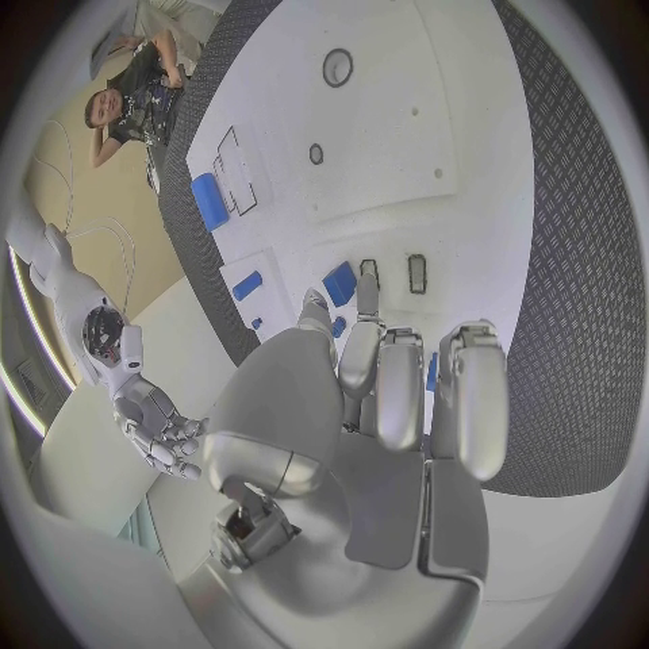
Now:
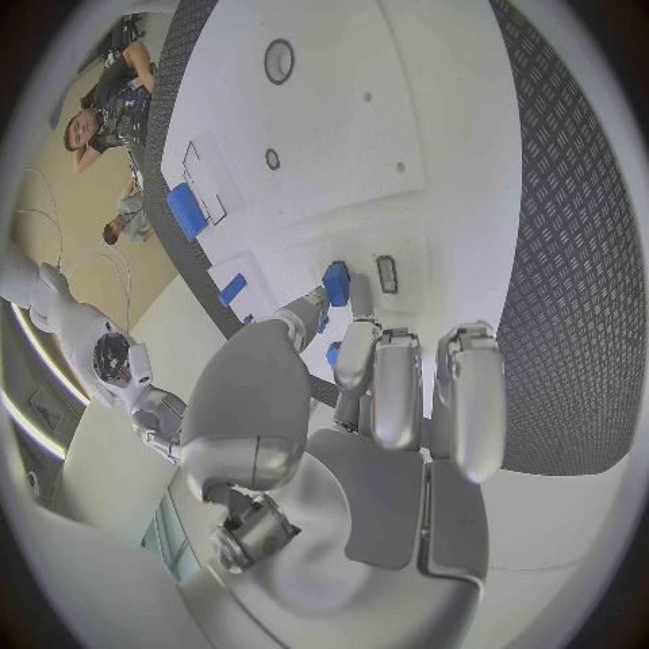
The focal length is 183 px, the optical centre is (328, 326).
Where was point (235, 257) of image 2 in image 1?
[256, 253]
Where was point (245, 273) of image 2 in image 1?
[262, 271]
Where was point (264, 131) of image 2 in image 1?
[311, 127]
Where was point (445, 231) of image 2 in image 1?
[471, 236]
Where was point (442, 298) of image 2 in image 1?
[465, 301]
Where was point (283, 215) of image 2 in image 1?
[318, 209]
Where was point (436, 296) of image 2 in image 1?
[459, 300]
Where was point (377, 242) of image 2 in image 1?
[410, 241]
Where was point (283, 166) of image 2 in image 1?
[326, 162]
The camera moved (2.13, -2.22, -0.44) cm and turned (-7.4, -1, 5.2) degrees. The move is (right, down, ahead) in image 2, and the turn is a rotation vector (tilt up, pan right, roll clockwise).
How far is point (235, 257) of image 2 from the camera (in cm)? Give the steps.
Same point in image 1: (256, 253)
Lens distortion: too large to triangulate
Depth by eye ≈ 20.6 cm
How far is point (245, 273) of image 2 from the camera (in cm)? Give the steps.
Same point in image 1: (262, 271)
Lens distortion: too large to triangulate
Depth by eye ≈ 20.9 cm
